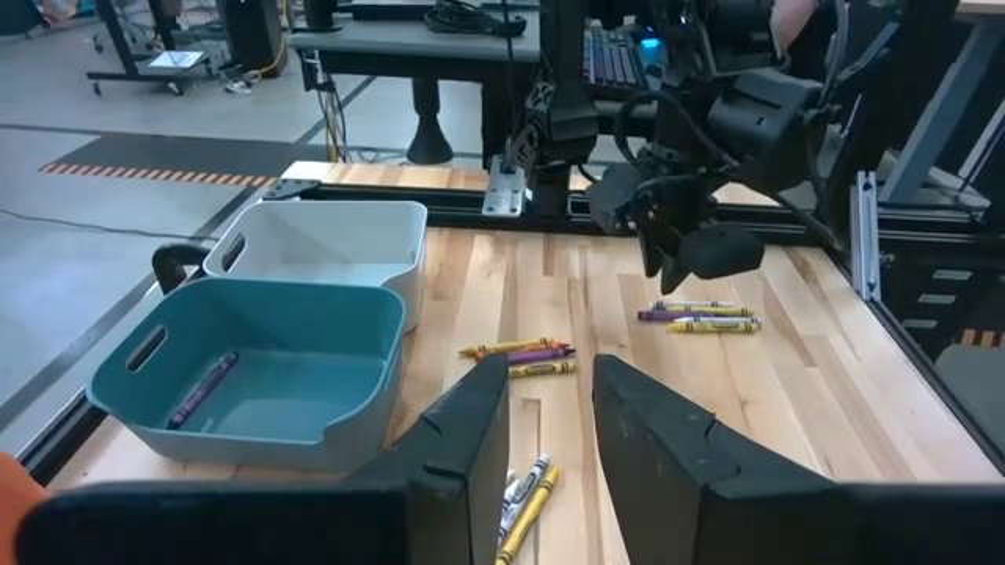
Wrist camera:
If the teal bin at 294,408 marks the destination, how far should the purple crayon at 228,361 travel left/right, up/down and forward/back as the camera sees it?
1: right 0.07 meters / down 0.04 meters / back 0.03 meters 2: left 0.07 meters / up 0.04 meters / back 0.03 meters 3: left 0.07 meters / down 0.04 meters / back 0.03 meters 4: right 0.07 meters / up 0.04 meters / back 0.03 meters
1: right 0.07 meters / down 0.04 meters / back 0.03 meters
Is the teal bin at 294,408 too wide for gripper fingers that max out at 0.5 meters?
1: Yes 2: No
2: No
